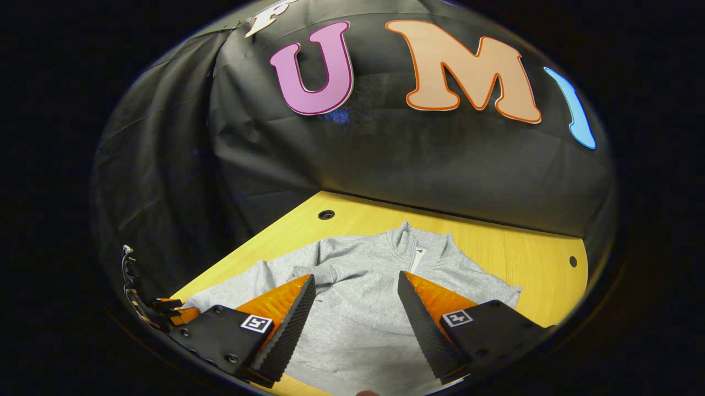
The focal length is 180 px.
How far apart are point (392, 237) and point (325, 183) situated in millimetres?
340

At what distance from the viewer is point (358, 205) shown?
0.59m

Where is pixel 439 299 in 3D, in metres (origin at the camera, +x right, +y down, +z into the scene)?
(0.056, 0.072, 0.089)

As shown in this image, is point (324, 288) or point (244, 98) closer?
point (324, 288)

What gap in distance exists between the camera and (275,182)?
25.34 inches

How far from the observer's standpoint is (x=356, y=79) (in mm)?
335

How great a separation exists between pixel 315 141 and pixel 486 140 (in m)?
0.48

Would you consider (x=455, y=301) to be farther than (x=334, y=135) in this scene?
No

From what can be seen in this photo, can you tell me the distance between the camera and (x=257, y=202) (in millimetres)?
695

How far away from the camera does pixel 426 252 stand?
0.35 metres

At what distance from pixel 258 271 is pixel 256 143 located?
0.50 metres

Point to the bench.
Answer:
[529, 258]

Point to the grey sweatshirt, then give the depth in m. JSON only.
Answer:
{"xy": [374, 297], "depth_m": 0.276}

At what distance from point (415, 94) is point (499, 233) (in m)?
0.47

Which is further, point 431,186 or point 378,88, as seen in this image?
point 431,186

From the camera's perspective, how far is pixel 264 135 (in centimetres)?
52.9

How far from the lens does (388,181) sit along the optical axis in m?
0.50

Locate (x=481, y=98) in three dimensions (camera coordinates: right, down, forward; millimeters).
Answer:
(283, -260, 239)

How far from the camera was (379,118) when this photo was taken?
0.39 m
